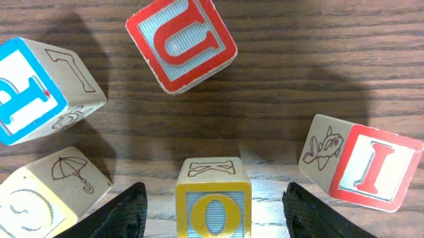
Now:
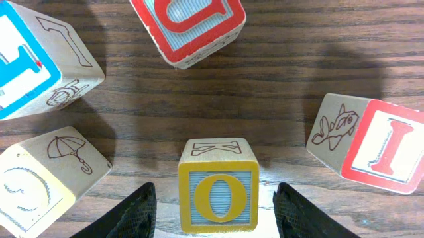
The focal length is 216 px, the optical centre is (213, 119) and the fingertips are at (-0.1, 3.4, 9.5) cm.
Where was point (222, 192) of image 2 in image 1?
[217, 211]
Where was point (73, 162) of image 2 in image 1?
[76, 182]
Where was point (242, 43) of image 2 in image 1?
[235, 69]
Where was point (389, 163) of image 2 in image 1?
[373, 183]
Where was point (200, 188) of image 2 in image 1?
[196, 208]
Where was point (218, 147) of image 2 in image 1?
[214, 167]
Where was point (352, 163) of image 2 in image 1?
[338, 183]
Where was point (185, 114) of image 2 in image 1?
[183, 134]
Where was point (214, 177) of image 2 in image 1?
[209, 197]
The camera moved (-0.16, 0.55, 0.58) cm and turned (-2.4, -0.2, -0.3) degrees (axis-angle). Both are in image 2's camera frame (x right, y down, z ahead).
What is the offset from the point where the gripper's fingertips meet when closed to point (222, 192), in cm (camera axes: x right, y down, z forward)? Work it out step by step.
Same point in image 1: (217, 211)
Lens distortion: small
Without the rotation = (217, 211) rotated by (2.4, 0.2, 0.3) degrees = (217, 201)
Parallax in y = 201 - 192 = 9 px, too small to triangulate
Depth: about 7.9 cm
Right of the camera = (x - centre x) * depth / focal length = (222 - 213) * 7.9 / 216 = 0.3 cm
Down from the camera = (y - centre y) * depth / focal length = (192 - 119) * 7.9 / 216 = 2.7 cm
From the fingertips = (right, down, depth) - fingertips = (0.3, 2.7, 7.9) - (-0.1, 3.4, 9.5) = (0.4, -0.7, -1.6) cm
Between the fingers? maybe
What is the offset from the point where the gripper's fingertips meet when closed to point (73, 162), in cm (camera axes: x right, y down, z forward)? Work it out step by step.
Same point in image 1: (76, 182)
Lens distortion: small
Without the rotation = (76, 182) rotated by (2.4, 0.2, 0.3) degrees = (78, 171)
Parallax in y = 171 - 162 = 9 px, too small to triangulate
Depth: about 8.9 cm
Right of the camera = (x - centre x) * depth / focal length = (73 - 213) * 8.9 / 216 = -5.8 cm
Down from the camera = (y - centre y) * depth / focal length = (162 - 119) * 8.9 / 216 = 1.8 cm
From the fingertips = (right, down, depth) - fingertips = (-5.8, 1.8, 8.9) - (-0.1, 3.4, 9.5) = (-5.7, -1.6, -0.6) cm
Between the fingers? no
